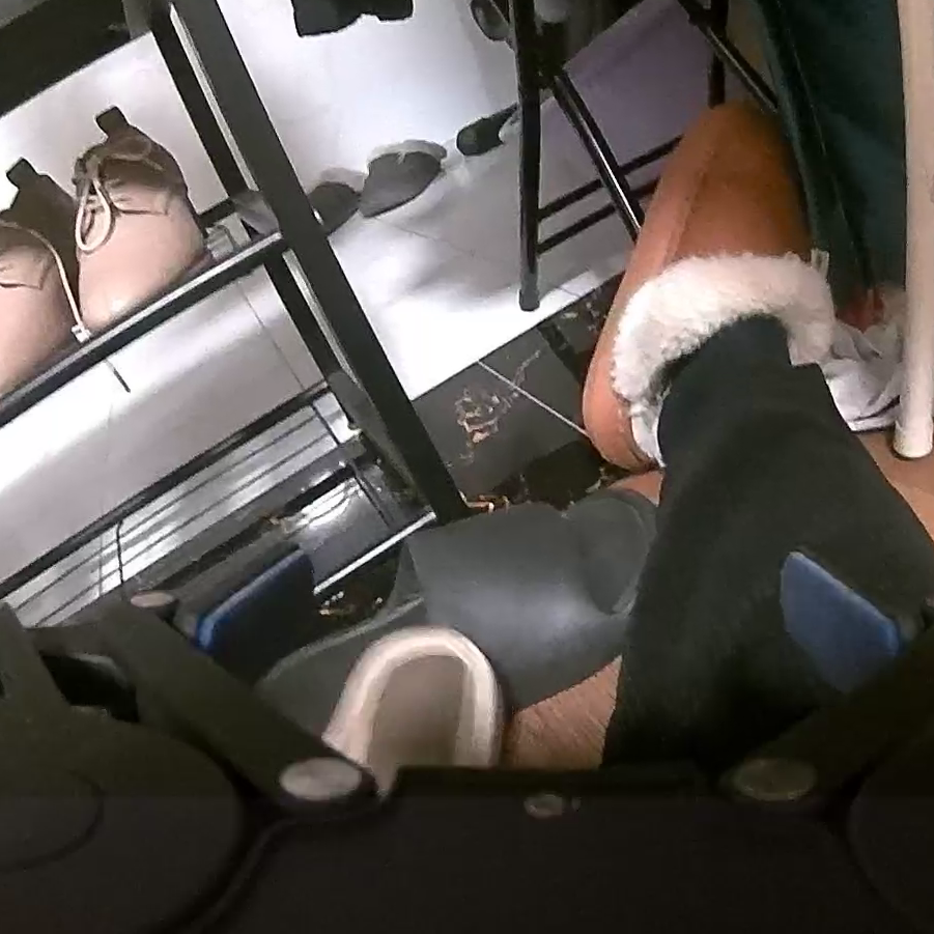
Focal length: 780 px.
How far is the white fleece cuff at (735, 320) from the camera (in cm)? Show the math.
True span ≈ 14.4 cm
Edge pixels: (616, 393), (819, 269)
Span in the image = √((819 − 616)² + (393 − 269)²) = 238 px
Depth = focal length × true span / span in the image = 780 × 14.4 / 238 = 47.2 cm
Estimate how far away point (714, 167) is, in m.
0.483
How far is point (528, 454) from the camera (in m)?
0.590
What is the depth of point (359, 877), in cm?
4.5
